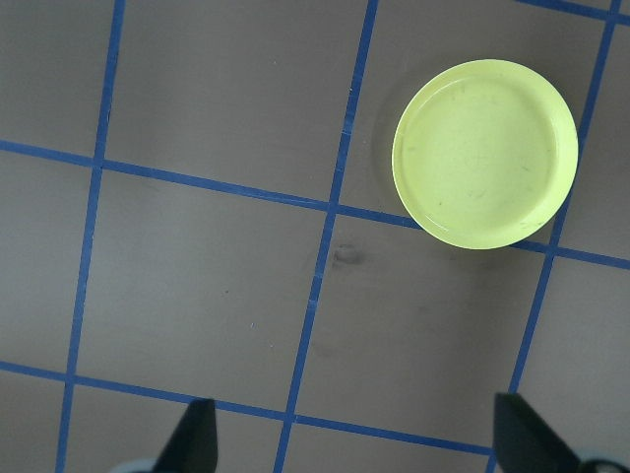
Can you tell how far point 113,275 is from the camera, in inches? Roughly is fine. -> About 19 in from the camera.
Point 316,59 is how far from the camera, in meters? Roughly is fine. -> I'd say 0.45 m.
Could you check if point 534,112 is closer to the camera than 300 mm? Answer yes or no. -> no
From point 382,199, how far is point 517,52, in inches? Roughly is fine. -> That's roughly 8 in.
